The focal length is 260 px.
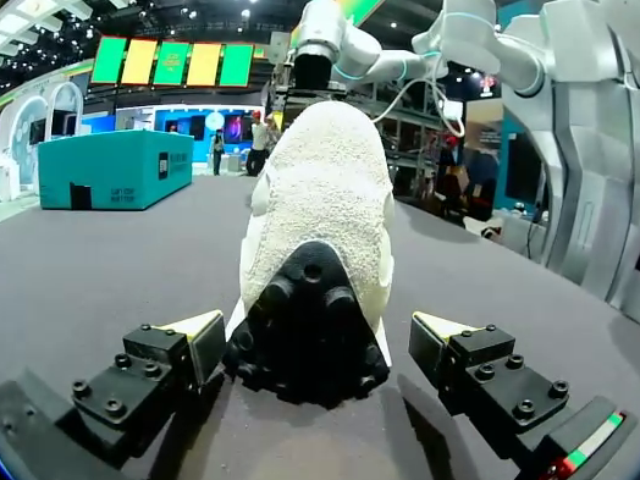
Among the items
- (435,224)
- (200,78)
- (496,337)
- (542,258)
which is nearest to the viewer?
(496,337)

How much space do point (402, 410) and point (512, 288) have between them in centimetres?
21.6

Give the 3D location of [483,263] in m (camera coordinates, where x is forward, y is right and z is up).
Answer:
(0.295, 0.216, -0.034)

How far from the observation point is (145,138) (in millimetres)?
338

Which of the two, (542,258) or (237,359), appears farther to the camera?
(542,258)

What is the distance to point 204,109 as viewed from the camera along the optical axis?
5.20m

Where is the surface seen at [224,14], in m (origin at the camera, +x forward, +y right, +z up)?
(3.790, -2.223, 4.952)

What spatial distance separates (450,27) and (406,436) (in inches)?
23.91

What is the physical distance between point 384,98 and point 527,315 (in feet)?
8.65

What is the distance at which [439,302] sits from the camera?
201 mm

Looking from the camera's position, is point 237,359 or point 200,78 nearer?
point 237,359

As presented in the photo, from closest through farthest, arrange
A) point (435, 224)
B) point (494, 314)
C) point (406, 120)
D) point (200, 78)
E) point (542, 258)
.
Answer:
point (494, 314) < point (435, 224) < point (542, 258) < point (406, 120) < point (200, 78)

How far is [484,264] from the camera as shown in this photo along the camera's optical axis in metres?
0.29

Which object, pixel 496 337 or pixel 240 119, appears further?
pixel 240 119

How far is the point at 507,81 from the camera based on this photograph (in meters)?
0.41

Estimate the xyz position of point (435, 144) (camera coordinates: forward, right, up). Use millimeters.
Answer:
(2637, 1333, 1091)

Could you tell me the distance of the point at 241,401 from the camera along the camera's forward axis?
100mm

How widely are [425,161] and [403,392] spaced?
9.716ft

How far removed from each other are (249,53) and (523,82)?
614.1 cm

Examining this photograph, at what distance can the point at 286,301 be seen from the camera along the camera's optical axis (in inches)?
3.20

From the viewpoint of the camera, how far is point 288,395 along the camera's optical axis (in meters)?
0.11

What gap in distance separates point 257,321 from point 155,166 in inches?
17.90

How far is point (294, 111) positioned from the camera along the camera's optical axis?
43.4 centimetres
